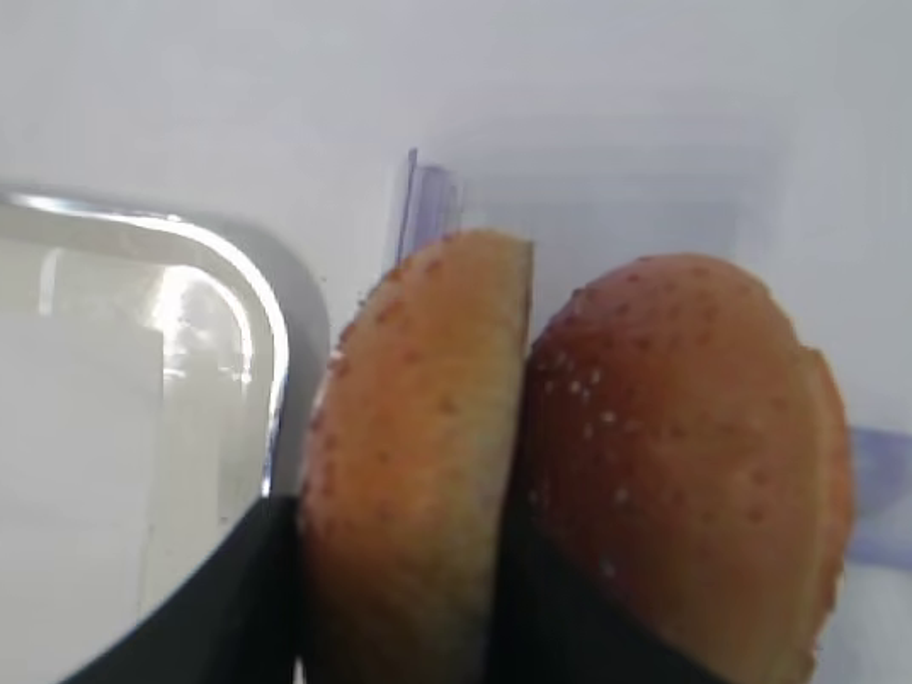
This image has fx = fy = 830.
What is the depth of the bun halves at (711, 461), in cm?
13.5
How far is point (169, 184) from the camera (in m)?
0.20
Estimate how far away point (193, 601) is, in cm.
8.8
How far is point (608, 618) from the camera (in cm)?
8.5
